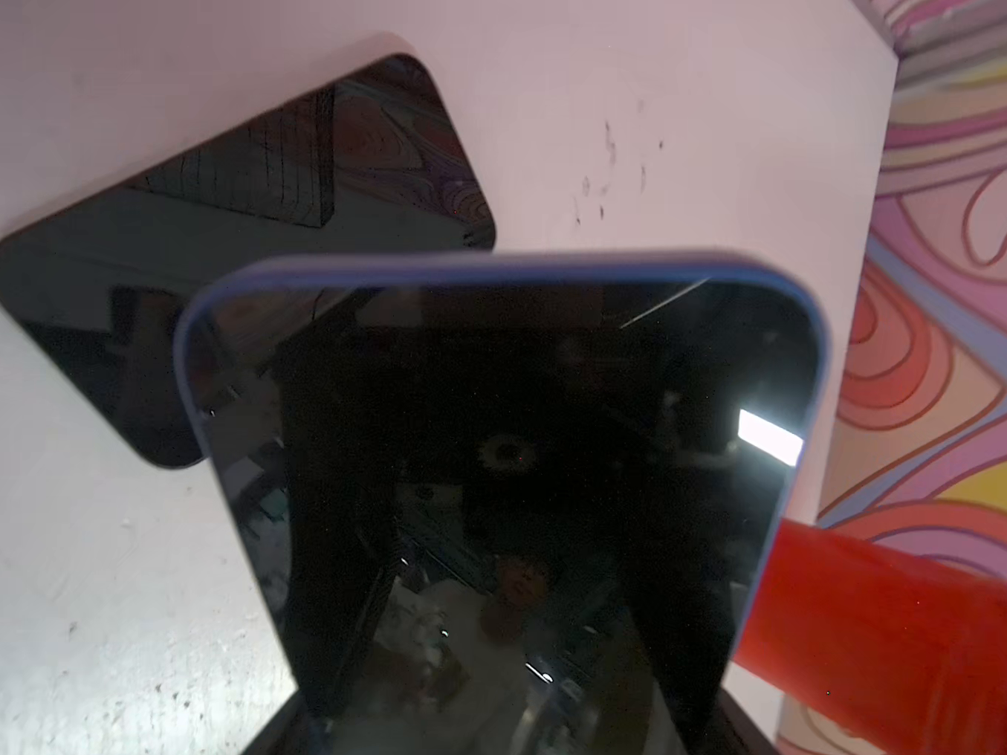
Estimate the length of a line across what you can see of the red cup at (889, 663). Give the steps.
True size ≈ 10.0 cm
Opposite edges: (863, 738), (926, 559)
Size in the image = √((926 − 863)² + (738 − 559)²) = 190 px
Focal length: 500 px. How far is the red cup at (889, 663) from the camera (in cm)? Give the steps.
Distance = focal length × true size / size in the image = 500 × 10.0 / 190 = 26.3 cm
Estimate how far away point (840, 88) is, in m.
0.355
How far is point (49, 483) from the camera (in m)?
0.145
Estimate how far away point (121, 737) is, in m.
0.165
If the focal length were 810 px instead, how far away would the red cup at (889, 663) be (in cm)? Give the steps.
Distance = focal length × true size / size in the image = 810 × 10.0 / 190 = 42.6 cm
